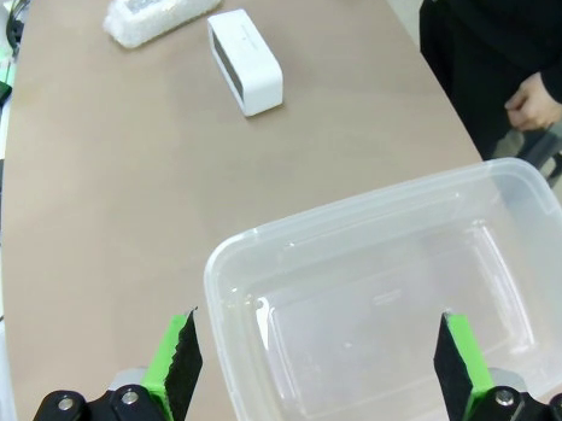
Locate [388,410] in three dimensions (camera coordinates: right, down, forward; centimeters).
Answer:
(10.2, 19.3, 38.1)

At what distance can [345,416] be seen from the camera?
1.250ft

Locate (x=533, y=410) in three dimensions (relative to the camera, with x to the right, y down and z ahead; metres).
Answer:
(0.059, 0.048, 0.083)

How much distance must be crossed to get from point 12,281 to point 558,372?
1.881ft

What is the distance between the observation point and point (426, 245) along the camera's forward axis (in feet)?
1.47

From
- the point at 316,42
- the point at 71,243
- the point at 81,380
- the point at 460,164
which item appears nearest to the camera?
the point at 81,380

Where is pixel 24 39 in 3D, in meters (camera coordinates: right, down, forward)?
(-0.437, -0.286, 0.614)

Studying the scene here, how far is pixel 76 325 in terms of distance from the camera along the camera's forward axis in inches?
16.64

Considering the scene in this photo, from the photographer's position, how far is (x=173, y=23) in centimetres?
57.7

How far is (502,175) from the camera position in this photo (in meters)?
0.38

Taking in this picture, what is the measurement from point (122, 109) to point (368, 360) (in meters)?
0.42

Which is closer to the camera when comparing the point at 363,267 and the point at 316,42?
the point at 363,267

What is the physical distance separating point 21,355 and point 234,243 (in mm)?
290

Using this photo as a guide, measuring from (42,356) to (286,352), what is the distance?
26.3 centimetres

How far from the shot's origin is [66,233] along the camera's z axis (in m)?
0.47

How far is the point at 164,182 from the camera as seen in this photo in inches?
19.26

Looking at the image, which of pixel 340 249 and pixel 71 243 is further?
pixel 71 243

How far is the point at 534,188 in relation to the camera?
372 mm

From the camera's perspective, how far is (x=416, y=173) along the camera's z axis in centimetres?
48.7

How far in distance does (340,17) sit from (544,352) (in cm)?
51.8

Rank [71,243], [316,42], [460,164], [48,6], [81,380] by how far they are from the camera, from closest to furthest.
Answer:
[81,380] → [71,243] → [460,164] → [316,42] → [48,6]

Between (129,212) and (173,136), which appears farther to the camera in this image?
(173,136)

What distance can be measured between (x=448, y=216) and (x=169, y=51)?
429mm
